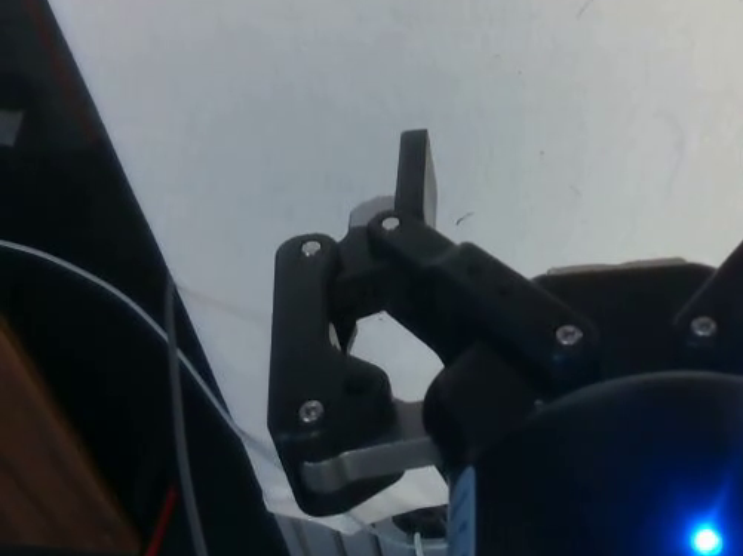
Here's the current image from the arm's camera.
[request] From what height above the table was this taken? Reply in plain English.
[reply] It's 44.2 centimeters up.
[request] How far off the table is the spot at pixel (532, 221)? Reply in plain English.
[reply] It's 0.0 centimeters up.
